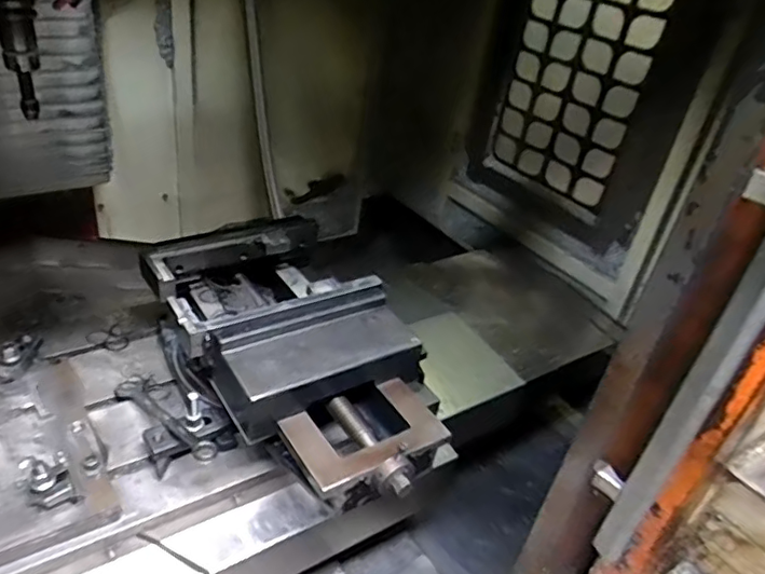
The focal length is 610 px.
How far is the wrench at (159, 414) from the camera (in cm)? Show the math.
Opposite edges: (120, 383), (216, 455)
Actual span across the view ≈ 18.9 cm
Span in the image = √((216 − 120)² + (455 − 383)²) = 120 px
Depth = focal length × actual span ÷ span in the image = 610 × 18.9 ÷ 120 = 96.1 cm
